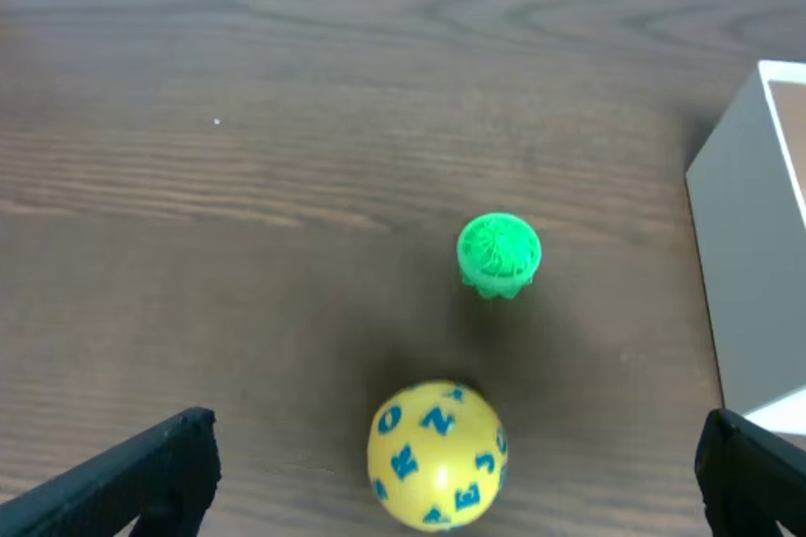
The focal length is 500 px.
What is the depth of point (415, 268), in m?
0.33
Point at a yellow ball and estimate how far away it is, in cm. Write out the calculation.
Location: (438, 446)
Edges: (368, 455), (506, 455)
Size in pixels = 506 − 368 = 138 px
Physical size ≈ 6.2 cm
Distance from the camera = focal length × physical size ÷ size in pixels = 500 × 6.2 ÷ 138 = 22.5 cm
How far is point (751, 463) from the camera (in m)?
0.08
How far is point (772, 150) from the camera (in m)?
0.26
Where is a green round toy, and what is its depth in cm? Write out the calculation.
Location: (497, 242)
Edges: (458, 255), (540, 255)
Size in pixels = 540 − 458 = 82 px
Physical size ≈ 5.0 cm
Distance from the camera = focal length × physical size ÷ size in pixels = 500 × 5.0 ÷ 82 = 30.5 cm
